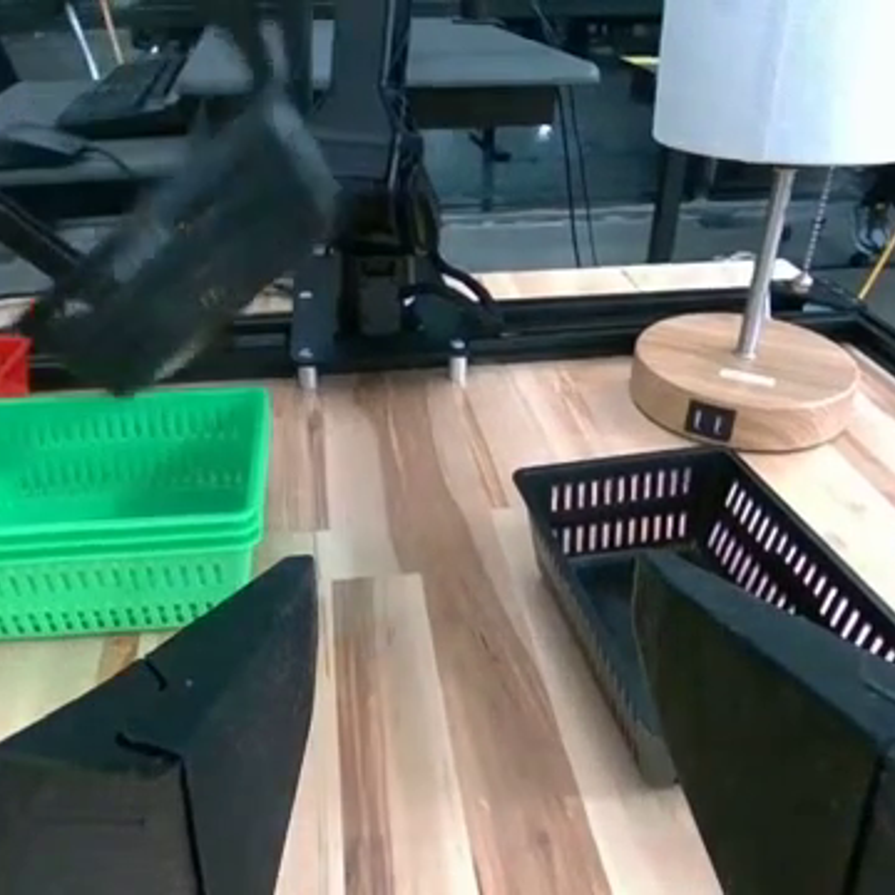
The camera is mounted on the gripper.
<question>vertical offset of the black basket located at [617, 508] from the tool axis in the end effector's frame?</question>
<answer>The gripper should go 11.0 cm down.</answer>
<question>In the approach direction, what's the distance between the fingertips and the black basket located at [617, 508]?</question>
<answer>26.4 cm.</answer>
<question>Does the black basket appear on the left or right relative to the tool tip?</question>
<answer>Pretty sure it's right.</answer>
